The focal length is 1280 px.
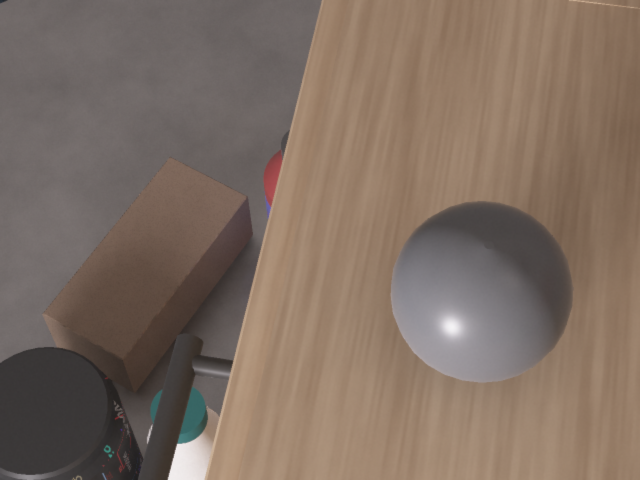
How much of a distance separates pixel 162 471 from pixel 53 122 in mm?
547

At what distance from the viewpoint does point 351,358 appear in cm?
42.4

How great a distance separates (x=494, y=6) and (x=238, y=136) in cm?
47.6

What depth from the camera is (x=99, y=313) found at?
826mm

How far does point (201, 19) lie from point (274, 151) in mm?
142

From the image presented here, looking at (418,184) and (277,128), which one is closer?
(418,184)

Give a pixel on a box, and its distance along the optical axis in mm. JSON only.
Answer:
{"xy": [151, 273], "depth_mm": 841}

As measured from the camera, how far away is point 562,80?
481 mm

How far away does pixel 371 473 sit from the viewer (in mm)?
403

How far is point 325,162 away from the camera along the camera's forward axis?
46.5 cm

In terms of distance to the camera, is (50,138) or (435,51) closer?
(435,51)

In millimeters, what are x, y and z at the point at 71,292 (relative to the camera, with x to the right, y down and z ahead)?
(-162, 34, 835)

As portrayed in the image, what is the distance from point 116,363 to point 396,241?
0.414 metres

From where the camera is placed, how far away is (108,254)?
2.786 ft

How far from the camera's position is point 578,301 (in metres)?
0.433

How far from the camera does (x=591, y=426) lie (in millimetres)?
409

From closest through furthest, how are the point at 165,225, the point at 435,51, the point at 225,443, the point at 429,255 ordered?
1. the point at 429,255
2. the point at 225,443
3. the point at 435,51
4. the point at 165,225

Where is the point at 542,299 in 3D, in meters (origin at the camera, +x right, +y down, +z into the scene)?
(0.066, 0.018, 0.379)
